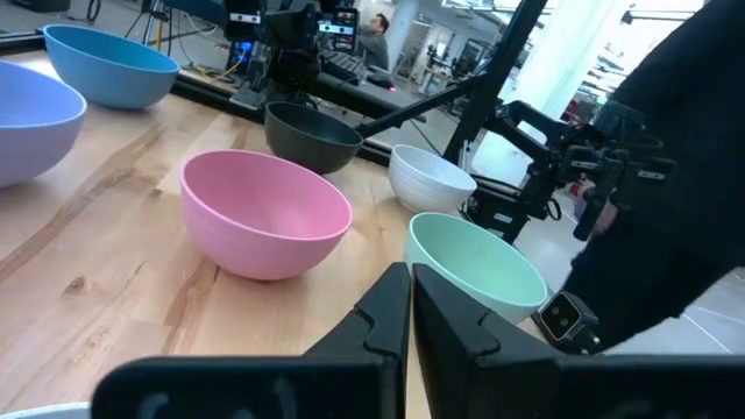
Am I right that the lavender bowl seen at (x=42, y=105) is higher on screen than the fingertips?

Yes.

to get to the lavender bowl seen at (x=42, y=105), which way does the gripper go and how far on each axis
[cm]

Left by 28.6cm, up by 3.4cm, forward by 22.2cm.

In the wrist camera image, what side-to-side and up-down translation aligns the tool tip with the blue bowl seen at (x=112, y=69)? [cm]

Left by 28.9cm, up by 6.4cm.

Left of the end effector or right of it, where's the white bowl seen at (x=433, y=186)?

Right.

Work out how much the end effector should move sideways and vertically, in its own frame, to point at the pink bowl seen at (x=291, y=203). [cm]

Left by 8.7cm, down by 5.2cm.

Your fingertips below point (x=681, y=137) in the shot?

Yes.

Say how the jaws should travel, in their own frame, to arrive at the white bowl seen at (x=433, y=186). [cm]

Right by 5.9cm, down by 7.1cm, forward by 34.8cm.

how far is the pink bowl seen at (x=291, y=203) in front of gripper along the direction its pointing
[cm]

22.5cm.

